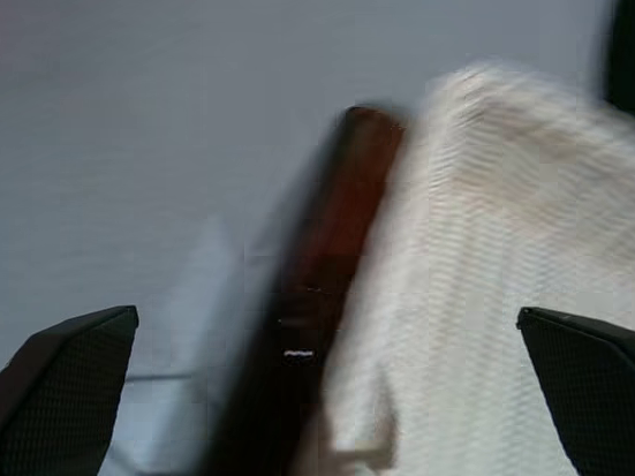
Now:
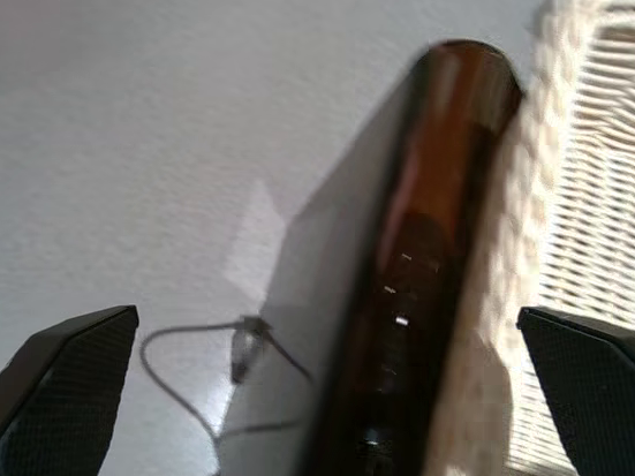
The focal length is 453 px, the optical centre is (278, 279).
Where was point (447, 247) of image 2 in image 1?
[351, 273]
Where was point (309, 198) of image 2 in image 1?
[258, 236]
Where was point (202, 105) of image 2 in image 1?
[165, 139]
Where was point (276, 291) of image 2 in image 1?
[218, 320]
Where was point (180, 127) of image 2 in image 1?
[141, 157]
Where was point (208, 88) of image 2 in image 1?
[172, 123]
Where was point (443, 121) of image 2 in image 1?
[358, 167]
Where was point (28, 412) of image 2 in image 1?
on the gripper
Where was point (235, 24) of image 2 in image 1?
[204, 70]
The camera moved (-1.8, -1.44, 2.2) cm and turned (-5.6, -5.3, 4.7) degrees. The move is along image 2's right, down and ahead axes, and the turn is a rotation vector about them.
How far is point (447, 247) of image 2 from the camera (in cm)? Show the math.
Same point in image 1: (351, 273)
Lens distortion: small
With the camera's turn undone = (351, 273) rotated by (5.6, 5.3, -4.7) degrees = (393, 220)
Shift in x = 393 − 447 = -54 px
Pixels from centre = 393 − 278 = 115 px
Depth = (focal length × move right − pixels from centre × move ahead) ÷ shift = (453 × (-1.8) − 115 × 2.2) ÷ (-54) = (-815.4 − 253) ÷ (-54) = -1068.4 ÷ (-54) = 19.8 cm
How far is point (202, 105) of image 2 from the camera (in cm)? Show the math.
Same point in image 1: (165, 139)
Lens distortion: small
With the camera's turn undone = (165, 139) rotated by (5.6, 5.3, -4.7) degrees = (193, 101)
Shift in x = 193 − 202 = -9 px, too small to triangulate
Depth ≈ 62.0 cm
